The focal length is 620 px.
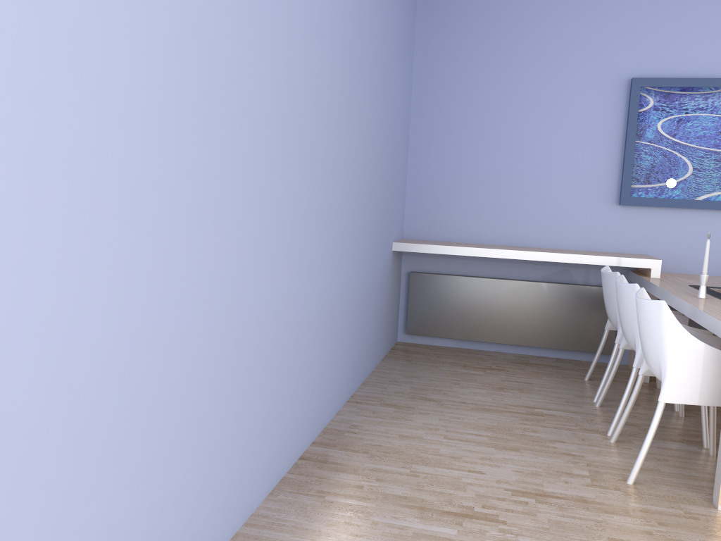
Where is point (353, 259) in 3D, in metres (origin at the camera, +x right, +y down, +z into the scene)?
(-0.04, -0.06, 3.44)

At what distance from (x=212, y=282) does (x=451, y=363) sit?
117 inches

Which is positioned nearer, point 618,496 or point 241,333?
point 241,333

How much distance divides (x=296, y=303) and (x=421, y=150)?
269 centimetres

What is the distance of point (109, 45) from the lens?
1.28 meters

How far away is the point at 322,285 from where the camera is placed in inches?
114

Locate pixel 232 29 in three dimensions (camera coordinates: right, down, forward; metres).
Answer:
(-0.37, -0.70, 1.81)

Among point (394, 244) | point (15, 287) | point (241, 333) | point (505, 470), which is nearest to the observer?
point (15, 287)

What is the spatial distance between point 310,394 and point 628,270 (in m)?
2.92

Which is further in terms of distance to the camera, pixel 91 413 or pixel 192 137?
pixel 192 137

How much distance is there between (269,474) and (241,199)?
1097 mm

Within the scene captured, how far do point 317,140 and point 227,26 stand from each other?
91cm

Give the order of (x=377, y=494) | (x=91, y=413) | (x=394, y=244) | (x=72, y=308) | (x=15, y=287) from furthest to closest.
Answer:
(x=394, y=244) > (x=377, y=494) > (x=91, y=413) > (x=72, y=308) > (x=15, y=287)

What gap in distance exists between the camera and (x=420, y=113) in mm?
4886

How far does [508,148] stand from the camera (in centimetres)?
476

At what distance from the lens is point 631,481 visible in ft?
8.71

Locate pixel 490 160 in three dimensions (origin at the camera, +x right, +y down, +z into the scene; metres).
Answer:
(1.00, -0.84, 4.80)

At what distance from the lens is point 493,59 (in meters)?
4.72

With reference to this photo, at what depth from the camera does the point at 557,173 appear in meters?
4.69

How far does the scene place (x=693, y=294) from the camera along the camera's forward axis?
3.43m

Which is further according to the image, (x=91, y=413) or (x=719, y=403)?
(x=719, y=403)

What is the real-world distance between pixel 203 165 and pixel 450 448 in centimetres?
188

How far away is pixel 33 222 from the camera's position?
43.9 inches
